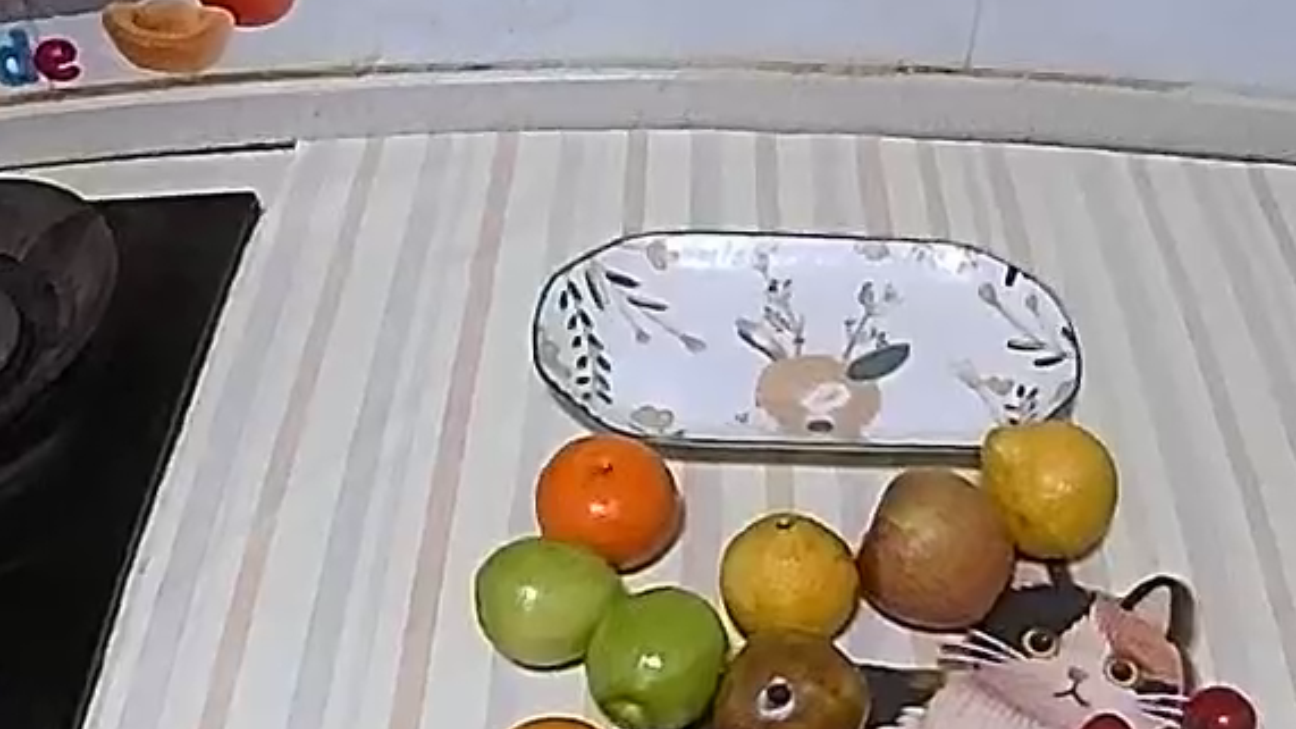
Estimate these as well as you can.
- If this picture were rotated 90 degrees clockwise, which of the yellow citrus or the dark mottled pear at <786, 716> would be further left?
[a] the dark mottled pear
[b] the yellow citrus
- [a] the dark mottled pear
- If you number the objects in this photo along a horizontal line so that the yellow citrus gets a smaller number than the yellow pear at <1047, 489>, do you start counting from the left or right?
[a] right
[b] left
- [b] left
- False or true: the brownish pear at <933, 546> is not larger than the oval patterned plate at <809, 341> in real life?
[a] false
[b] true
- [b] true
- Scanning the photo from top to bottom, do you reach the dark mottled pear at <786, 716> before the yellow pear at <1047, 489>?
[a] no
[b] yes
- [a] no
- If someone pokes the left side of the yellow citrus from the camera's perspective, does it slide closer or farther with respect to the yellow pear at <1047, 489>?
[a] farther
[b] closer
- [b] closer
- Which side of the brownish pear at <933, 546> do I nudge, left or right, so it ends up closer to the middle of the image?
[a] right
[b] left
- [a] right
